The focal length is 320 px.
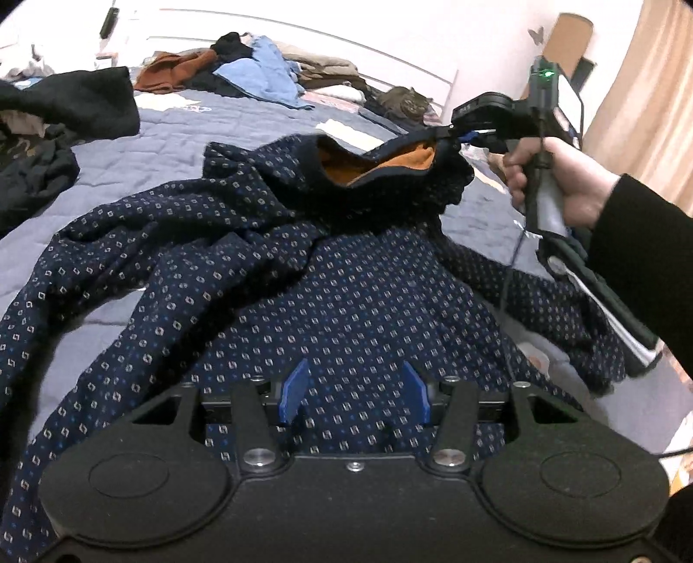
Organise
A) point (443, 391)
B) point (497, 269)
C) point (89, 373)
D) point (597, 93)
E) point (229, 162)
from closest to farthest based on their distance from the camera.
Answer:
point (443, 391), point (89, 373), point (229, 162), point (497, 269), point (597, 93)

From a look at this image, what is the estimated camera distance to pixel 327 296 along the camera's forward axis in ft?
0.93

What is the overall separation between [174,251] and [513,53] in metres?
2.37

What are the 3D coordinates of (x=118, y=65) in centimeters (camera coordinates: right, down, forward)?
(-130.2, -120.5, 109.4)

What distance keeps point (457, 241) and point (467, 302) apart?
20.3 centimetres

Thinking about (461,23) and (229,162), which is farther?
(461,23)

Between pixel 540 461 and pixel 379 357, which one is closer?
pixel 540 461

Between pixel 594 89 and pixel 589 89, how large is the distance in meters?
0.04

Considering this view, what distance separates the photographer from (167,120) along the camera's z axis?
51.8cm

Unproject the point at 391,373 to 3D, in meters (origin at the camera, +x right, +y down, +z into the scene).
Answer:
(0.028, 0.069, 0.245)

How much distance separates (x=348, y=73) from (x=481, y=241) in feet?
4.08

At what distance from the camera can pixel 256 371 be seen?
20.2 cm

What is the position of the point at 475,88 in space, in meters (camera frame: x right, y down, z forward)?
(0.770, -1.256, 1.696)

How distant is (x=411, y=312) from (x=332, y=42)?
1.69 metres

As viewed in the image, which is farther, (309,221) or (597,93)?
(597,93)

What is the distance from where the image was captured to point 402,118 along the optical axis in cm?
127.0

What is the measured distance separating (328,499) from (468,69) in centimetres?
220.4

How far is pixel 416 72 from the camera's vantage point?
5.104 feet

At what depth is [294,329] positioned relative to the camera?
0.24 metres

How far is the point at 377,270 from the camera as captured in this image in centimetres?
31.8

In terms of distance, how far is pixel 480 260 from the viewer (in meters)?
0.43

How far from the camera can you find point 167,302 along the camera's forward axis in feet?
0.58

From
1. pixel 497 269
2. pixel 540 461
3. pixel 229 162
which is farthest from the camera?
pixel 497 269
